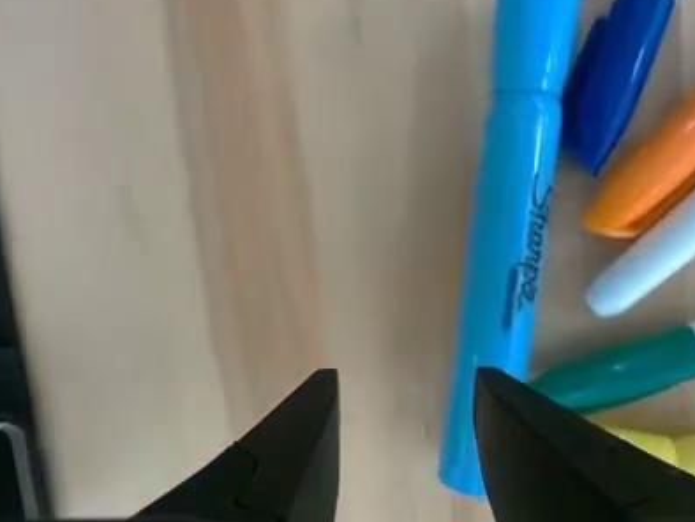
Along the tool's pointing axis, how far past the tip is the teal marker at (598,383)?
approx. 2.2 centimetres
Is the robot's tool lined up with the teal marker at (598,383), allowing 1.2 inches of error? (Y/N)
N
